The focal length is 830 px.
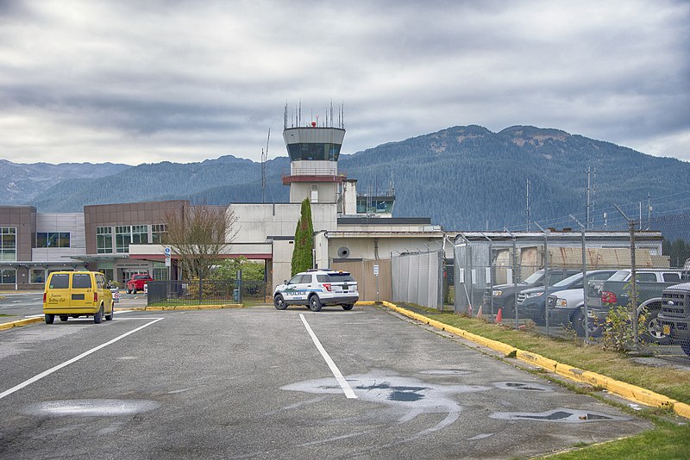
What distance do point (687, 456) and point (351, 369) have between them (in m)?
7.63

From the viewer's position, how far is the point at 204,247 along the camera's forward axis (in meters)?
51.4

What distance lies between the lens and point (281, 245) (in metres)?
56.7

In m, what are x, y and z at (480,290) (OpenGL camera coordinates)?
(4.11, -1.84, -25.20)

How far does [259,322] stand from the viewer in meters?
27.8

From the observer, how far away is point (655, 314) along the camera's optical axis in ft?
53.2

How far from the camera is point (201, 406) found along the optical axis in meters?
10.9

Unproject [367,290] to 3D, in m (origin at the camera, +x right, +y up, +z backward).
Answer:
(1.22, -3.25, -44.56)

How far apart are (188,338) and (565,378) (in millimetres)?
10914

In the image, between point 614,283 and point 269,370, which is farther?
point 614,283

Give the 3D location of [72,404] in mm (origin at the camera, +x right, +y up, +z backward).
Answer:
(-3608, -2309, -11008)

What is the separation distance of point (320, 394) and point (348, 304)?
974 inches

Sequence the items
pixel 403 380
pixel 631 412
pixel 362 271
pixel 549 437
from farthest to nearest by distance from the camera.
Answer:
pixel 362 271 > pixel 403 380 > pixel 631 412 > pixel 549 437

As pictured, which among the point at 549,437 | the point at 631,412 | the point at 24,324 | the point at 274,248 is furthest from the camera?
the point at 274,248

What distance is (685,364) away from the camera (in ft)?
43.5

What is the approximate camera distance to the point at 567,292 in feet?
64.5

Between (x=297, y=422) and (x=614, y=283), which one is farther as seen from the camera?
(x=614, y=283)

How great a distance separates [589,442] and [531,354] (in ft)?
25.0

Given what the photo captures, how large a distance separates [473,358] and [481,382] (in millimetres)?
3535

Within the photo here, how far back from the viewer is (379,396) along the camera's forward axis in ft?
37.7

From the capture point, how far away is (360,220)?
72312mm

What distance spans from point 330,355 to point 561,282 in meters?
8.11
